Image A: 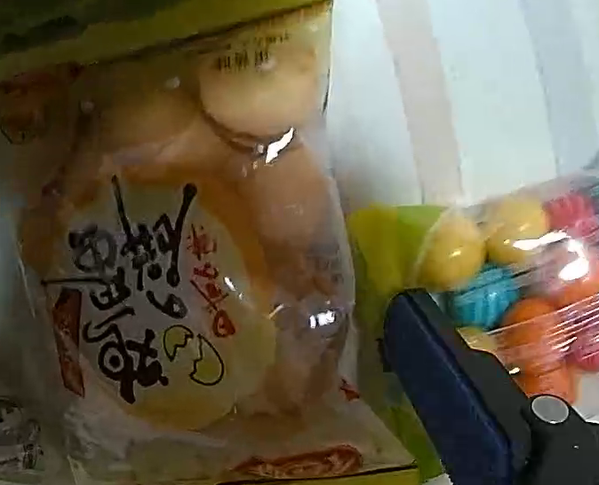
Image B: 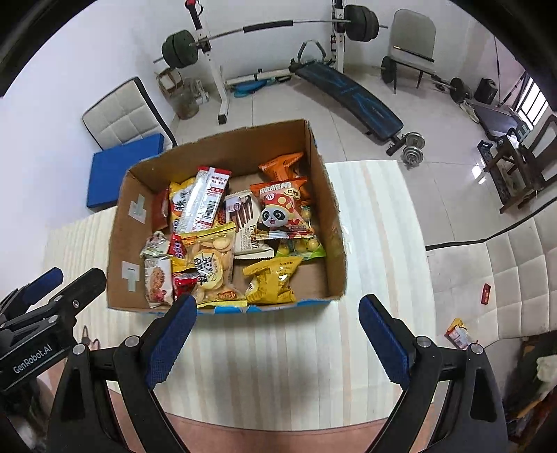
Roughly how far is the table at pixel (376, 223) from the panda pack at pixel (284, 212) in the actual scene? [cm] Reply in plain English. Close to 16.3 centimeters.
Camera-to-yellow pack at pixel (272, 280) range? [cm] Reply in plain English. That's 25.9 centimeters.
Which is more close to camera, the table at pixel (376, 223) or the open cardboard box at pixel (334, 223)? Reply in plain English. The open cardboard box is nearer.
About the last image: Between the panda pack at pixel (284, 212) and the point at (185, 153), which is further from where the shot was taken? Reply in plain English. Looks like the point at (185, 153).
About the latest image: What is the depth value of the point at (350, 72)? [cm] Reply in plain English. 150.6 centimeters.
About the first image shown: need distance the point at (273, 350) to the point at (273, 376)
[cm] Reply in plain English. approx 0.7 centimeters
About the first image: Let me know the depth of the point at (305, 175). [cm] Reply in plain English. Somewhere near 11.6 centimeters.
